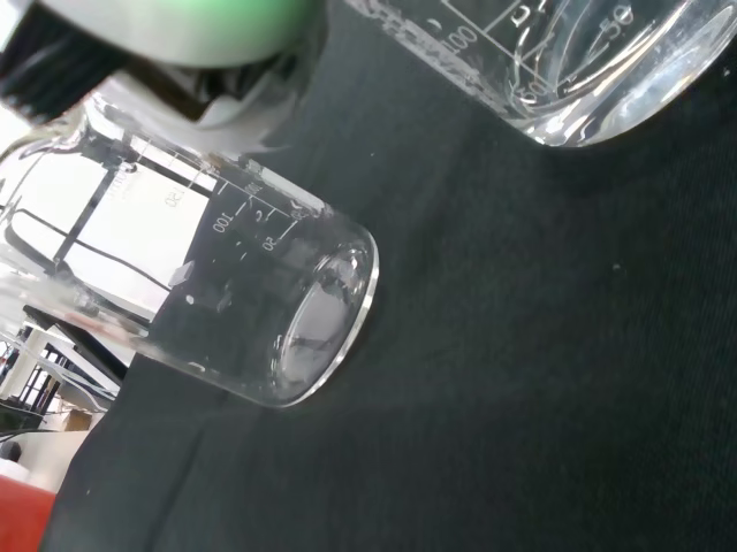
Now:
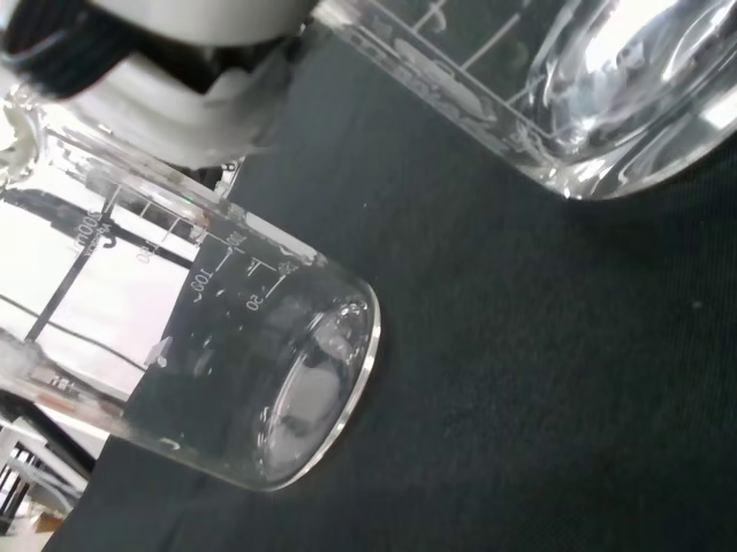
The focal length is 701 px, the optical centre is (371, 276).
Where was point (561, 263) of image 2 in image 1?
[526, 225]
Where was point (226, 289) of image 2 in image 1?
[244, 231]
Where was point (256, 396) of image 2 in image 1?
[269, 330]
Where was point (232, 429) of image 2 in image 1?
[248, 354]
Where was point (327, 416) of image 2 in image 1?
[331, 346]
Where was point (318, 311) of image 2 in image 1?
[325, 254]
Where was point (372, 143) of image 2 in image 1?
[384, 92]
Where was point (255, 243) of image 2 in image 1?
[270, 193]
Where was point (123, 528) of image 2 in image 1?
[155, 437]
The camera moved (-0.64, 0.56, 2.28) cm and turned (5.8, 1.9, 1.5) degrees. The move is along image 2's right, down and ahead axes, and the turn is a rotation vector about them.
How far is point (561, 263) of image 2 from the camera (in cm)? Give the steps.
Same point in image 1: (526, 225)
Lens distortion: small
Corrected for the turn = (526, 225) rotated by (-5.8, -1.9, -1.5) degrees = (501, 292)
Parallax in x = 501 − 561 = -60 px
Pixels from centre = 501 − 371 = 130 px
Depth = (focal length × move right − pixels from centre × move ahead) / parallax = (701 × (-0.64) − 130 × 2.28) / (-60) = (-448.64 − 296.4) / (-60) = -745.04 / (-60) = 12.4 cm
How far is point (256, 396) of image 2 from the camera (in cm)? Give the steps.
Same point in image 1: (269, 330)
Lens distortion: small
Corrected for the turn = (269, 330) rotated by (-5.8, -1.9, -1.5) degrees = (246, 406)
Parallax in x = 246 − 256 = -10 px
Pixels from centre = 246 − 371 = -125 px
Depth = (focal length × move right − pixels from centre × move ahead) / parallax = (701 × (-0.64) − (-125) × 2.28) / (-10) = (-448.64 − (-285)) / (-10) = -163.64 / (-10) = 16.4 cm
